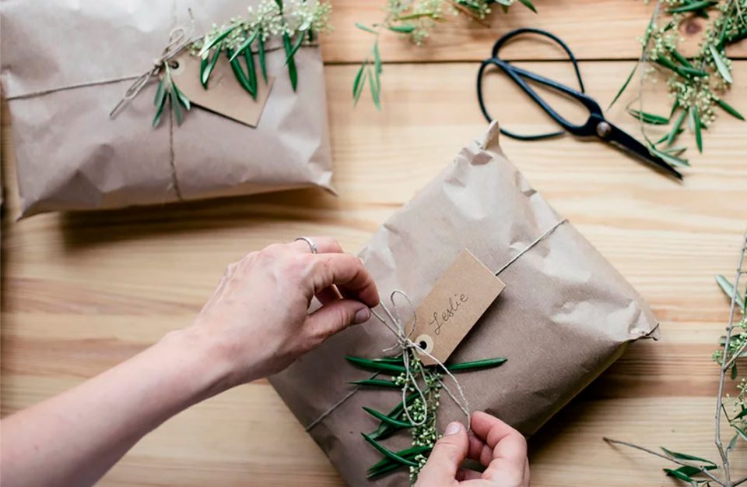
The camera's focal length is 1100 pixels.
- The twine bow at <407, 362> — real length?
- Approximately 11.9 cm.
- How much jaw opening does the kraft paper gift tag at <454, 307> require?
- My estimate is 4.2 cm.
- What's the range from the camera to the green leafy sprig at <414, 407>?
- I'd estimate 86.2 cm.
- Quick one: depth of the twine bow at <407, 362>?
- 85.6 cm.
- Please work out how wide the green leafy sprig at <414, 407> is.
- It measures about 9.2 cm.
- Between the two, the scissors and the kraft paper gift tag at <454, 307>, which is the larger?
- In real life, the scissors.
